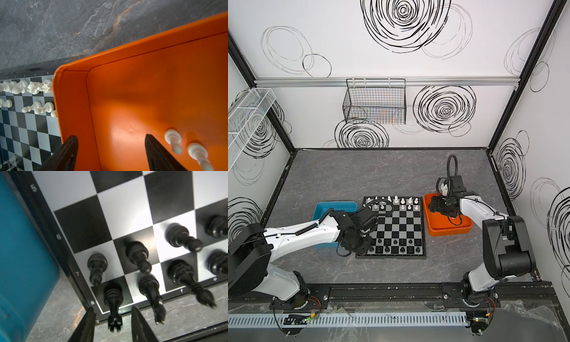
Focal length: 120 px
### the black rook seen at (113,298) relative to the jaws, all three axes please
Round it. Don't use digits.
zero centimetres to the right; one centimetre up; one centimetre forward

